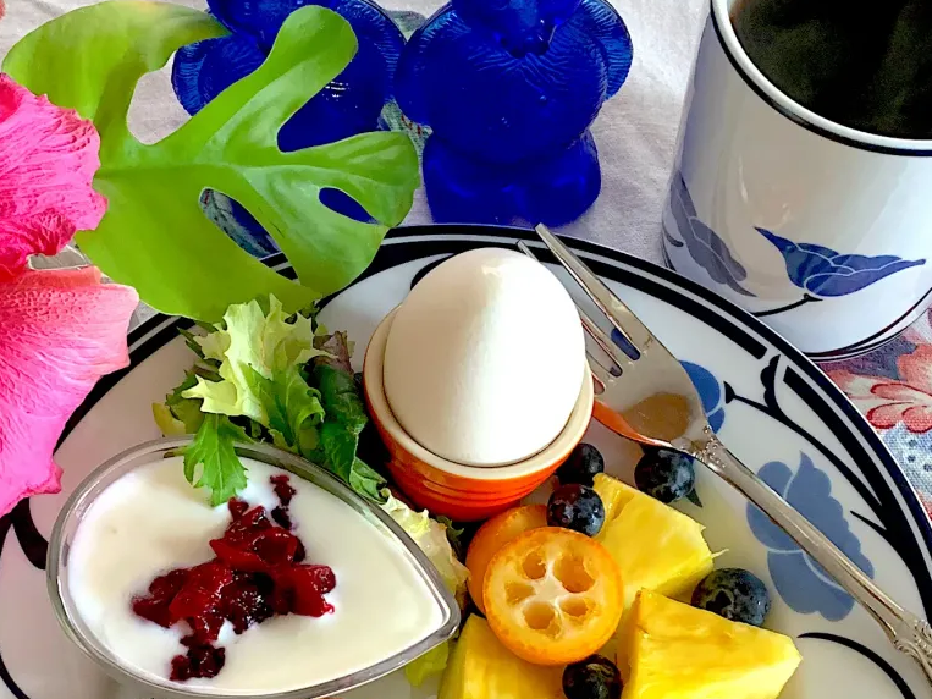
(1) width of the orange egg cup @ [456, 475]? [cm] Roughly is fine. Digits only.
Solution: 5
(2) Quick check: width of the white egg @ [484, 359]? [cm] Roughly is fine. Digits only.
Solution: 4
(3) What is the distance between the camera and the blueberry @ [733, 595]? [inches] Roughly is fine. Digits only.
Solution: 16
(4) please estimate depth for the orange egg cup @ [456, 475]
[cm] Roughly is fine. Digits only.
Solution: 40
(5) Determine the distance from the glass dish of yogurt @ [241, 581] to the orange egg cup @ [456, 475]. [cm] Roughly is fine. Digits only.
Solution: 6
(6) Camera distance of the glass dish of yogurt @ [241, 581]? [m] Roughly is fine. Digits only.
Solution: 0.39
